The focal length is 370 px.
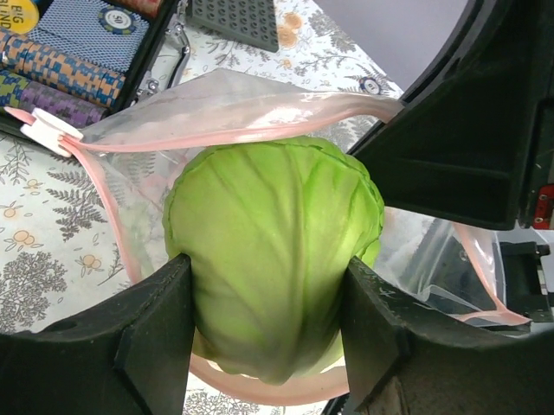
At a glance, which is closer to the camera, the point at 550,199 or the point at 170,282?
the point at 170,282

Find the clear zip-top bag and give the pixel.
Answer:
[208,108]

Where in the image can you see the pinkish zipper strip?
(100, 186)

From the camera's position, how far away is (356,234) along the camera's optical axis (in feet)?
0.41

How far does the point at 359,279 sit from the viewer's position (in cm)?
11.0

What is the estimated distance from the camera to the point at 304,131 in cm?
13.4

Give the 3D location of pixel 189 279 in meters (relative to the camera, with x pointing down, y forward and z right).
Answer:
(0.024, 0.122, -0.029)

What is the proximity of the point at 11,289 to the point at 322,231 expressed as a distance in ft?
1.02

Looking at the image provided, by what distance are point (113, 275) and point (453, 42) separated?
1.059 feet

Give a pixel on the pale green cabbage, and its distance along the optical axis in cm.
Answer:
[273,242], 11.6 cm

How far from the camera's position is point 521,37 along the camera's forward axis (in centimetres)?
11.3

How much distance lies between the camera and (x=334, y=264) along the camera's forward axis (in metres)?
0.12

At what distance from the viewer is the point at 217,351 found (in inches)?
4.77

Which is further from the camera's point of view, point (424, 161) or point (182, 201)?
point (424, 161)

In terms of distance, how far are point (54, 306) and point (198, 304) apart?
260 mm

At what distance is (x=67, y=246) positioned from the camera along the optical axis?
33.7cm

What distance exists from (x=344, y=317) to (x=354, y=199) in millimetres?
40

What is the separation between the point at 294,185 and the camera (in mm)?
120

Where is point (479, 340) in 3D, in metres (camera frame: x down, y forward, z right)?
(0.022, 0.060, 0.033)
